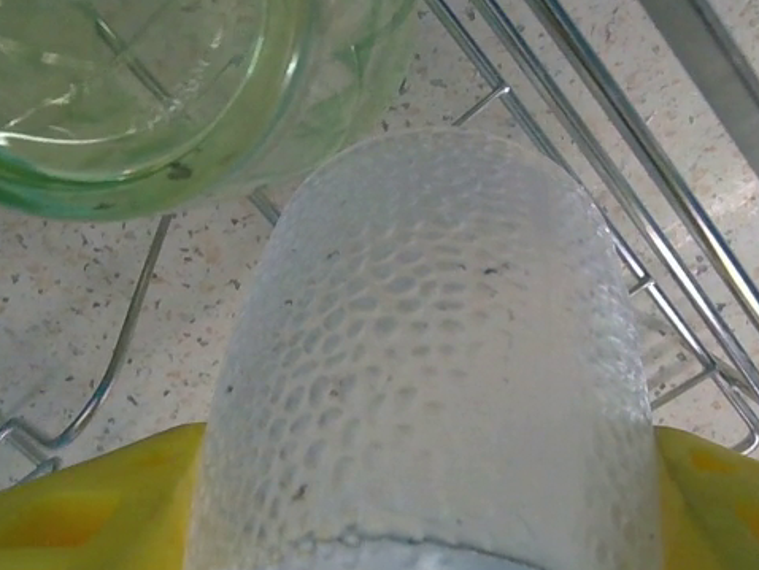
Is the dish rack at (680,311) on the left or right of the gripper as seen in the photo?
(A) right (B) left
A

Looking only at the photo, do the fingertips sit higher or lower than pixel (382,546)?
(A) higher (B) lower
A

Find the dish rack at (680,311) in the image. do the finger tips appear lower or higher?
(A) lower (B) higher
A

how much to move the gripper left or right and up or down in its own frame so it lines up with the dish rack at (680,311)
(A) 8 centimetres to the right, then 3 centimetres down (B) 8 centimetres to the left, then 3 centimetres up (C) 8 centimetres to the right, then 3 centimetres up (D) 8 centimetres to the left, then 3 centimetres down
A

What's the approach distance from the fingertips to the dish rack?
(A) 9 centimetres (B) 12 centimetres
A

